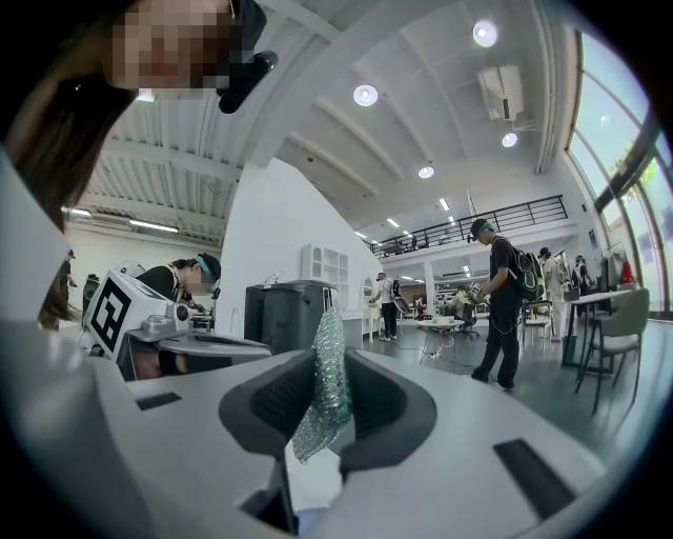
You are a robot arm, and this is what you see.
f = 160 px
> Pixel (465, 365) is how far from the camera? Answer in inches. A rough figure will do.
approximately 58 in
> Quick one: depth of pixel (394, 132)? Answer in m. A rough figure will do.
approximately 3.68 m
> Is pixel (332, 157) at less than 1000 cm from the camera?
yes
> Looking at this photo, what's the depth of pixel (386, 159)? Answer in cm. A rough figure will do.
approximately 461 cm
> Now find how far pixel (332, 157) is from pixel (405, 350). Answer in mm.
approximately 5803 mm
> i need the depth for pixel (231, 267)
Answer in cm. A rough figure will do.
approximately 120 cm
